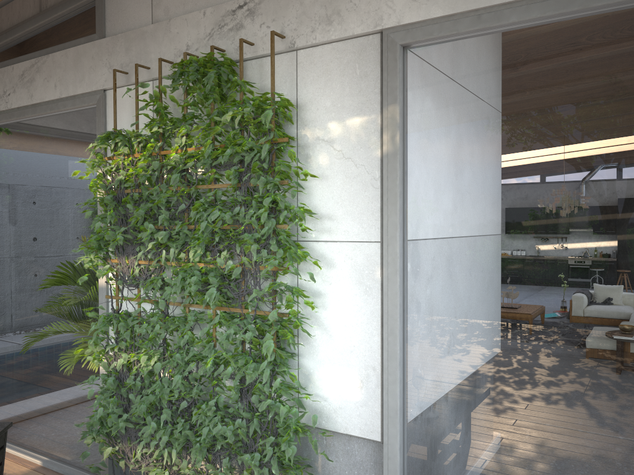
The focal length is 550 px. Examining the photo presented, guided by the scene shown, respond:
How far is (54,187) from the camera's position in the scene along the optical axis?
3949 millimetres

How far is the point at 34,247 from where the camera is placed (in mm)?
4099

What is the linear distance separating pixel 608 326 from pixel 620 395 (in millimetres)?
258

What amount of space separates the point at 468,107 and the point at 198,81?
1459 millimetres

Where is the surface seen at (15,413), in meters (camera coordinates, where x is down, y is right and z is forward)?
(1.38, -2.35, 4.29)

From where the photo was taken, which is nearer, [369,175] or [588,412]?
[588,412]

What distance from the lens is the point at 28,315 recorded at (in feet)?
13.7

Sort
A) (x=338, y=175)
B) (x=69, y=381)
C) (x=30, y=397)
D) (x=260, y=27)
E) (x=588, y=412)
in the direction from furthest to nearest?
1. (x=30, y=397)
2. (x=69, y=381)
3. (x=260, y=27)
4. (x=338, y=175)
5. (x=588, y=412)

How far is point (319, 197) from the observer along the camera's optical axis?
2.72 m

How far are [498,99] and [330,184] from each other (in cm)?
86

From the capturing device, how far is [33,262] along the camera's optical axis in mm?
4116

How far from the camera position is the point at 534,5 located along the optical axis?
215cm

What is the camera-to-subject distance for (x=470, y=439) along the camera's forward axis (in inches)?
93.1

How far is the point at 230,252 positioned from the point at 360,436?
44.3 inches

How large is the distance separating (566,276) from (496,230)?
1.05 feet

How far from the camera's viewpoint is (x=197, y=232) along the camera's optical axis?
289 centimetres

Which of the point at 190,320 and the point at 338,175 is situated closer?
the point at 338,175

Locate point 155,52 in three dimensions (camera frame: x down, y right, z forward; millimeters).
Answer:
(-1109, -968, 3283)

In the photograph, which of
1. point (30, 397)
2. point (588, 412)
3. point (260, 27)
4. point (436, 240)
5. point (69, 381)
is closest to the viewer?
point (588, 412)

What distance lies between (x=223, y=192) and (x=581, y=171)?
1.74 meters

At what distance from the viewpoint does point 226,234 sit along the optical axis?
297 centimetres

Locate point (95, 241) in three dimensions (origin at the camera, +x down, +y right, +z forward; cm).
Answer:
(2, -134, 331)
